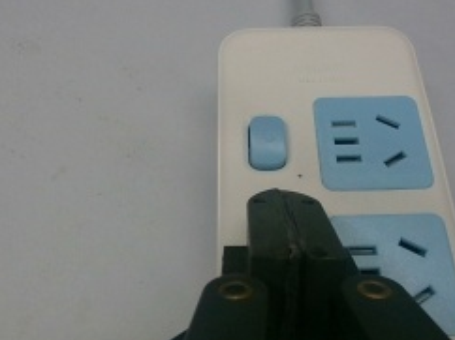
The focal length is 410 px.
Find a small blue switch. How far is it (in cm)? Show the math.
Position in the image: (267, 149)
Edges: (249, 143), (286, 143)
Size in the image = 286 - 249 = 37 px
Physical size ≈ 1.2 cm
Depth = focal length × physical size / size in the image = 410 × 1.2 / 37 = 13.3 cm
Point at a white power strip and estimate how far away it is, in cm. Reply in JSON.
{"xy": [328, 132], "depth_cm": 13.0}
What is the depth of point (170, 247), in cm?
14.5
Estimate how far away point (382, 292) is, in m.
0.071
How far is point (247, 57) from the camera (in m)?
0.144
